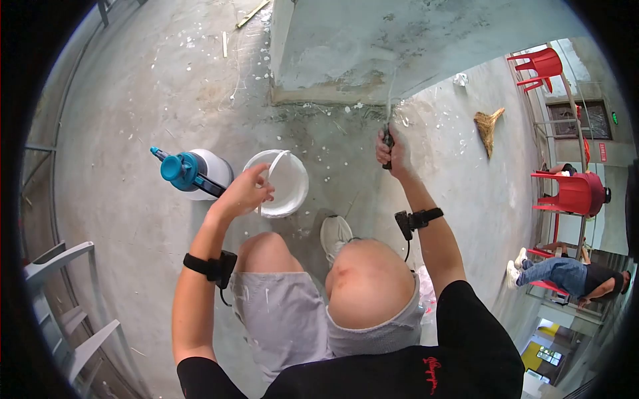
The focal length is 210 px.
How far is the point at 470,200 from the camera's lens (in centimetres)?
99.3

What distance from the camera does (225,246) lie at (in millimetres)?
598

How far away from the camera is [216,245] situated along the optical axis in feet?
0.922

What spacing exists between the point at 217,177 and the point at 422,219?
0.491 metres

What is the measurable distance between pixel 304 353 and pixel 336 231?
0.404m

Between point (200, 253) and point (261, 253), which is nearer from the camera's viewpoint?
point (200, 253)

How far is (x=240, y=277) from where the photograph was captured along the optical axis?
1.153 ft

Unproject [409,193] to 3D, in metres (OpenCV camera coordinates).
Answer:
(0.178, -0.040, 0.435)

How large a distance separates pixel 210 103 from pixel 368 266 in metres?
0.704

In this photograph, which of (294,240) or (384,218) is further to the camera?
(384,218)

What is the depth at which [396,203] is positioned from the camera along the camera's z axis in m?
0.777

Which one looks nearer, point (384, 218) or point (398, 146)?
point (398, 146)

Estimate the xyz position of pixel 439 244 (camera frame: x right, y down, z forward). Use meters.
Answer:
(0.208, 0.064, 0.351)

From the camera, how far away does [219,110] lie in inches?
21.90

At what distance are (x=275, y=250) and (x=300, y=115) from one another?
487 mm

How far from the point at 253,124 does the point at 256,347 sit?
0.640 m

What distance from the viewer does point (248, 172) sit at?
350mm

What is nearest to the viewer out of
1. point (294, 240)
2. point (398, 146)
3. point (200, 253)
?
point (200, 253)

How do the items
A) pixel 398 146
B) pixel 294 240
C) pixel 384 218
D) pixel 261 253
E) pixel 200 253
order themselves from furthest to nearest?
pixel 384 218 → pixel 294 240 → pixel 398 146 → pixel 261 253 → pixel 200 253

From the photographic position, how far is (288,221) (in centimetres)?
68.0

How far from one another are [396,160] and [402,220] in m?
0.140

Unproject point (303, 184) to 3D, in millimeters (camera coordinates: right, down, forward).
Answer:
(-74, -72, 544)

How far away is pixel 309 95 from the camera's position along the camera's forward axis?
1.970 feet
